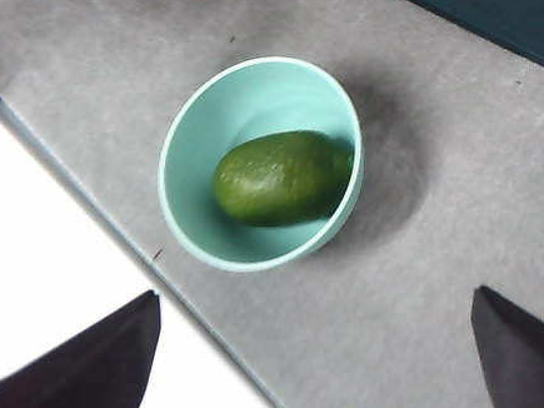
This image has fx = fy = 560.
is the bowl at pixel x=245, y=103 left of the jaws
Yes.
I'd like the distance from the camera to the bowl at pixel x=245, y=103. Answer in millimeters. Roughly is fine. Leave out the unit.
349
